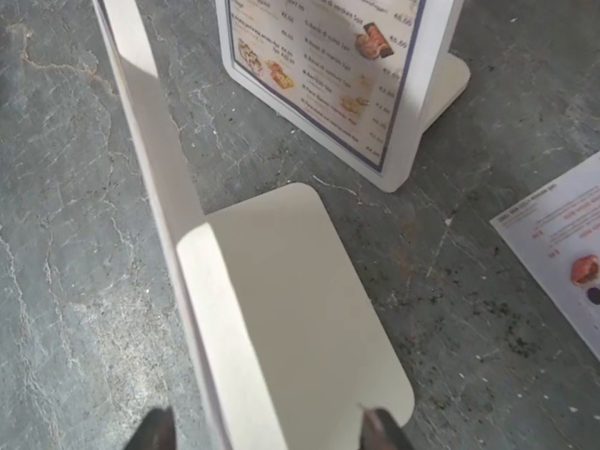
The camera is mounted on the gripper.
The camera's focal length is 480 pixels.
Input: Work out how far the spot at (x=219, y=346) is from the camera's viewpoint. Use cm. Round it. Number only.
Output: 9
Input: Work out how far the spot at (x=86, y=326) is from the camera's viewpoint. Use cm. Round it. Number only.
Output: 33
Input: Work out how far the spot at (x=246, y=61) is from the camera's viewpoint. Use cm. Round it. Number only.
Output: 34
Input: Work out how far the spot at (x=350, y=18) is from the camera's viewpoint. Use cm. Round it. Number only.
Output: 24
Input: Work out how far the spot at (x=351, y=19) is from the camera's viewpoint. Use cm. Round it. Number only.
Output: 24
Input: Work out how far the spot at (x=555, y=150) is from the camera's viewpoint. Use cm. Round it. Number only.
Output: 31
